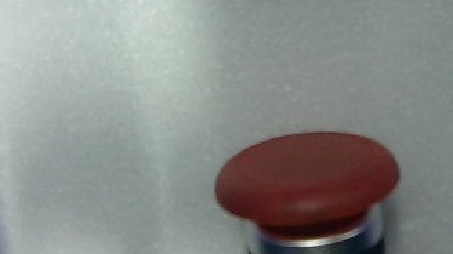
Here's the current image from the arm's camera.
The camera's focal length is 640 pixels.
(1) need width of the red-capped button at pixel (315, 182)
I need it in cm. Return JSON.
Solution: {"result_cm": 3.7}
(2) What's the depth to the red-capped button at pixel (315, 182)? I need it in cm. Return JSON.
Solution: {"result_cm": 12.6}
